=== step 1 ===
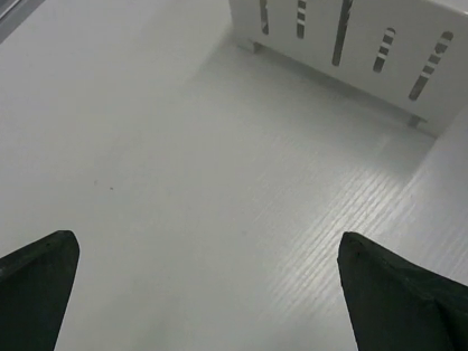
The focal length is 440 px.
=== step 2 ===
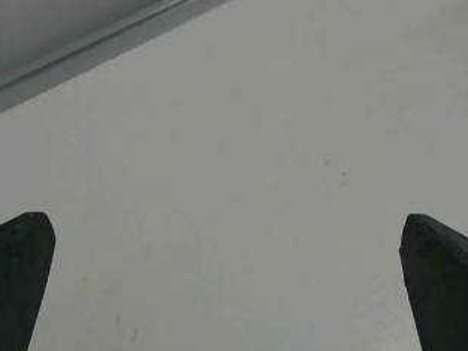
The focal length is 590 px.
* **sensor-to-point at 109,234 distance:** 43 cm
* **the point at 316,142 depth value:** 43 cm
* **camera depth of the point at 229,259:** 40 cm
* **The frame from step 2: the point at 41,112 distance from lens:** 49 cm
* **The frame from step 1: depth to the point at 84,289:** 34 cm
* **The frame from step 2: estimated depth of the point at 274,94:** 46 cm
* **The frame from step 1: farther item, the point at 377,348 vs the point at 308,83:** the point at 308,83
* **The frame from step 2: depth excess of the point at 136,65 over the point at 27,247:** 36 cm
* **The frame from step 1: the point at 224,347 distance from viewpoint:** 31 cm
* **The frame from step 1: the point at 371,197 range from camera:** 34 cm
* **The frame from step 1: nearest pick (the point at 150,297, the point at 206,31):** the point at 150,297
